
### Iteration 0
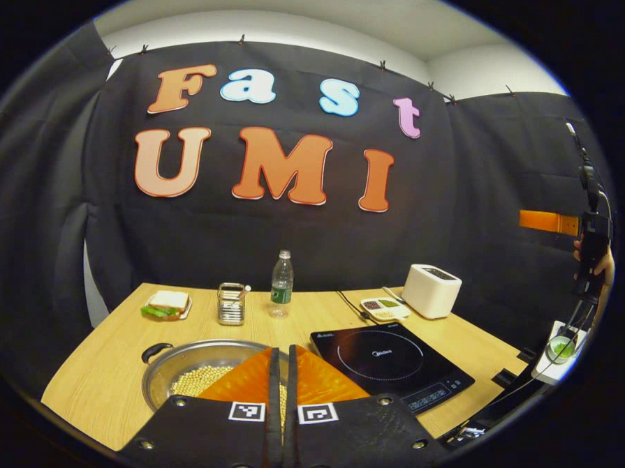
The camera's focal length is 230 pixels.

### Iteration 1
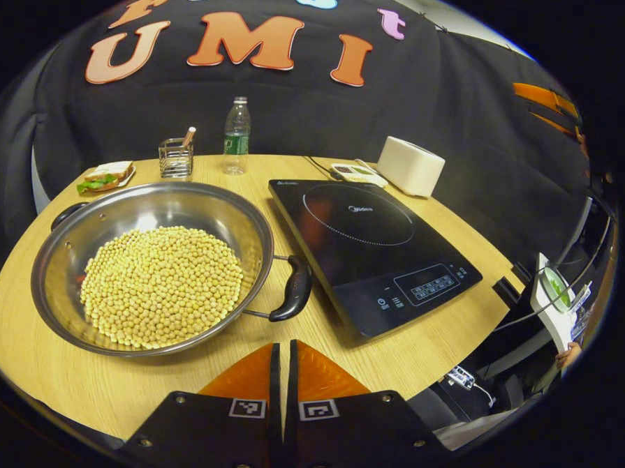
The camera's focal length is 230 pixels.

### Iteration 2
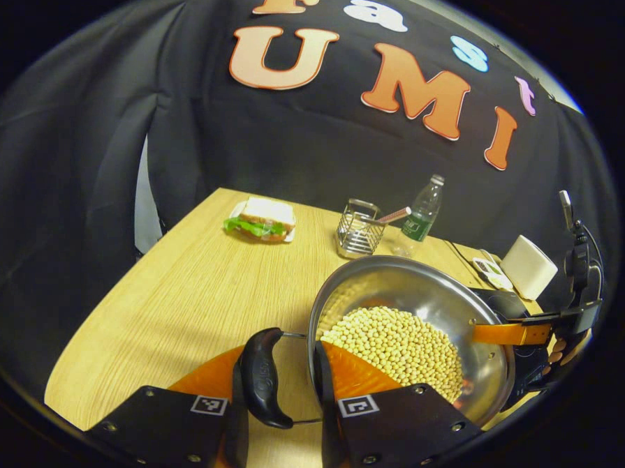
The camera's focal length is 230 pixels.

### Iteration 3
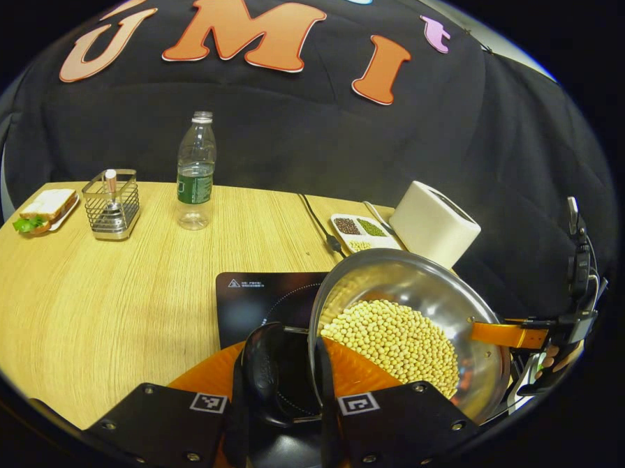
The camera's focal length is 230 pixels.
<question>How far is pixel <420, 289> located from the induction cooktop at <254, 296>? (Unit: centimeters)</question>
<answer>Roughly 21.4 centimetres in a straight line.</answer>
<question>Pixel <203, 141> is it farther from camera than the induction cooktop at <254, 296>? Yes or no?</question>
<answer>Yes</answer>
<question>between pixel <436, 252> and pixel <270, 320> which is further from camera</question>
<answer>Pixel <436, 252> is the more distant one.</answer>
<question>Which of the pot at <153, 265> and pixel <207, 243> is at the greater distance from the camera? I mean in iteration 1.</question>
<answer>Pixel <207, 243>, it's more distant.</answer>
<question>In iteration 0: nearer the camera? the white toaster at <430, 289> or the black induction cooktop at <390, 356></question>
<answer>That would be the black induction cooktop.</answer>
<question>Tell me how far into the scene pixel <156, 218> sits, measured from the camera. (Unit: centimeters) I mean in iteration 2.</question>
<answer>About 70.0 centimetres.</answer>
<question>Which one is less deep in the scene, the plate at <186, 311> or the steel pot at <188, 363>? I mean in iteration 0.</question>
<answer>The closer one is the steel pot.</answer>
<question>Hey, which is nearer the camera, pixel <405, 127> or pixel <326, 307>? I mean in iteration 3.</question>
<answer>pixel <326, 307></answer>
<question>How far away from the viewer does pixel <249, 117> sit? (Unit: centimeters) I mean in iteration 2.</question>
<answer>The camera is 58.0 centimetres from pixel <249, 117>.</answer>
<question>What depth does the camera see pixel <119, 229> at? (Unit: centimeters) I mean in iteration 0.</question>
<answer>That's 67.8 centimetres.</answer>
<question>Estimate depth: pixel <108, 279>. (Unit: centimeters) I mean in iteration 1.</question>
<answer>Pixel <108, 279> sits about 17.5 centimetres away.</answer>
